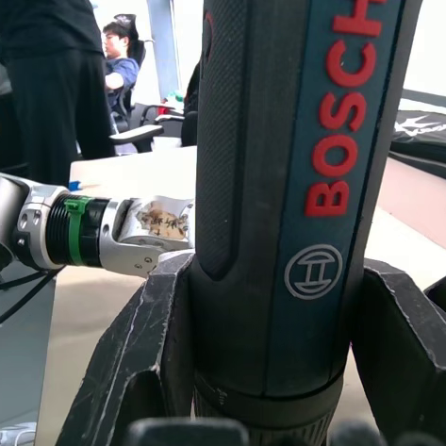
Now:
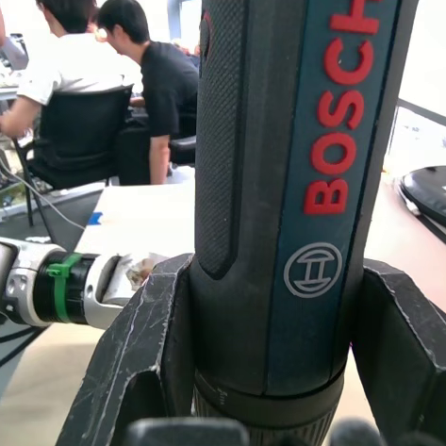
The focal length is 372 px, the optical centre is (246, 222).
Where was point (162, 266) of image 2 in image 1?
on the gripper
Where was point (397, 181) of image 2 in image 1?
hidden
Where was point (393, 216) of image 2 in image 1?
hidden
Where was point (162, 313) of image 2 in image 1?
on the gripper
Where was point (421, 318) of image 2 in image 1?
on the gripper
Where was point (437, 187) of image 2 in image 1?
hidden
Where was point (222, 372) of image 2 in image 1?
on the gripper
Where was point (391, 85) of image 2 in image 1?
on the gripper
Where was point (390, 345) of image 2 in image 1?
on the gripper
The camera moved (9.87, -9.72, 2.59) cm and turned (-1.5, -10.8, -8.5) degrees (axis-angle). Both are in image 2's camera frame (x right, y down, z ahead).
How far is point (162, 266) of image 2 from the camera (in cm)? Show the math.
Same point in image 1: it moves with the camera, so can't triangulate
Estimated depth ≈ 8.3 cm
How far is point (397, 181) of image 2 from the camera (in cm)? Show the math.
Same point in image 1: hidden, so can't triangulate
Estimated depth ≈ 71.1 cm
